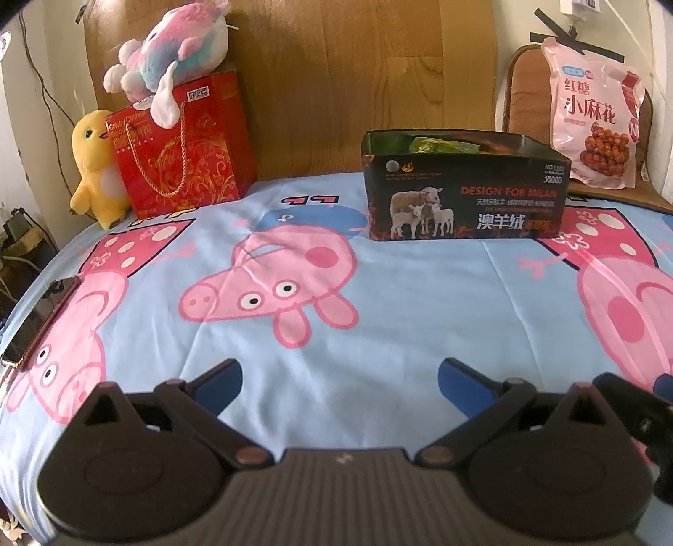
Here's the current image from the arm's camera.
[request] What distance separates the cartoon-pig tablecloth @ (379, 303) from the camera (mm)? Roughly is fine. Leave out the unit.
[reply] 229
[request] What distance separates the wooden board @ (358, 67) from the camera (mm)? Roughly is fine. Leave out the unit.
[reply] 395
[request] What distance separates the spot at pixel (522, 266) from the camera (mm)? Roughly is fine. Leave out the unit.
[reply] 240
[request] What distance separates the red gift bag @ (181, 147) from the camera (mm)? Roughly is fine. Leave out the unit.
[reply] 378
